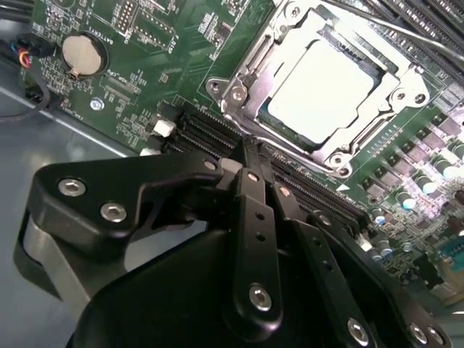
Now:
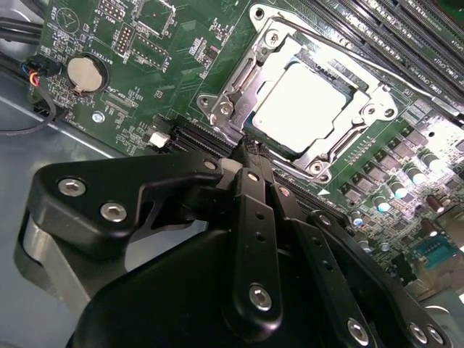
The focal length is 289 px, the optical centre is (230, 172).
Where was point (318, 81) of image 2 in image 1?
[343, 62]
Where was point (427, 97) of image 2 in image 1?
[462, 81]
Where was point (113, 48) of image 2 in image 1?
[113, 25]
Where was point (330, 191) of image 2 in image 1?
[350, 187]
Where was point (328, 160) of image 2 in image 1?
[349, 152]
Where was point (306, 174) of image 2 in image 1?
[325, 167]
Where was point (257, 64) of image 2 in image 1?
[274, 43]
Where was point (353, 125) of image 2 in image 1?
[379, 112]
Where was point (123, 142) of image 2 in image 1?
[124, 132]
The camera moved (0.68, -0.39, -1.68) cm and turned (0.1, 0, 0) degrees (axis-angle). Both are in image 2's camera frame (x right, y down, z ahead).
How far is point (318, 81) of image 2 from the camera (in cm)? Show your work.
In image 1: (343, 62)
Lens distortion: small
Corrected for the turn = (343, 62) rotated by (-0.1, 0, 0) degrees = (343, 63)
Disparity in x = 343 - 318 = 25 px
Pixels from centre = 343 - 230 = 113 px
Depth = (focal length · move right - pixels from centre · move ahead) / disparity = (289 · 0.68 - 113 · (-1.68)) / 25 = (196.52 - (-189.84)) / 25 = 386.36 / 25 = 15.5 cm
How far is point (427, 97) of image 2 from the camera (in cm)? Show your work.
In image 1: (462, 81)
Lens distortion: small
Corrected for the turn = (462, 81) rotated by (-0.1, 0, 0) degrees = (462, 82)
Disparity in x = 462 - 427 = 35 px
Pixels from centre = 462 - 230 = 232 px
Depth = (focal length · move right - pixels from centre · move ahead) / disparity = (289 · 0.68 - 232 · (-1.68)) / 35 = (196.52 - (-389.76)) / 35 = 586.28 / 35 = 16.8 cm
